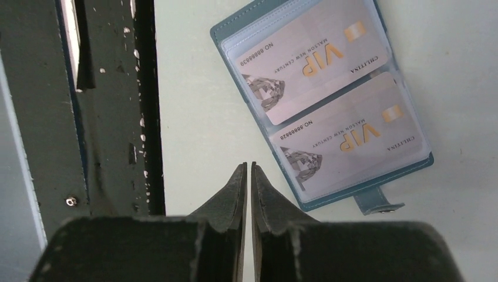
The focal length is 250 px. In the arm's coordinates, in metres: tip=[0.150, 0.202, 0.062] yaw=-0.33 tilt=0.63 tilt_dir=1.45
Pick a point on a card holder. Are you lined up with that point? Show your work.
Card holder: at (305, 50)
Where the gripper would land, going straight down: (258, 144)
Error right in the picture ~ 0.030 m
Error up in the picture ~ 0.069 m
Picture right, in the arm's axes = (cos(yaw), sin(yaw)) = (cos(-0.33), sin(-0.33)) = (0.946, -0.324)
Picture up, in the arm's axes = (-sin(yaw), cos(yaw)) = (0.324, 0.946)
Move = error right * picture right + error up * picture up = 0.030 * (0.946, -0.324) + 0.069 * (0.324, 0.946) = (0.051, 0.056) m
Goal = tip + move = (0.150, 0.202) + (0.051, 0.056) = (0.201, 0.258) m
Distance to move = sqrt(0.051**2 + 0.056**2) = 0.076 m
Lined up (within 0.02 m)? 0.076 >= 0.02, so no
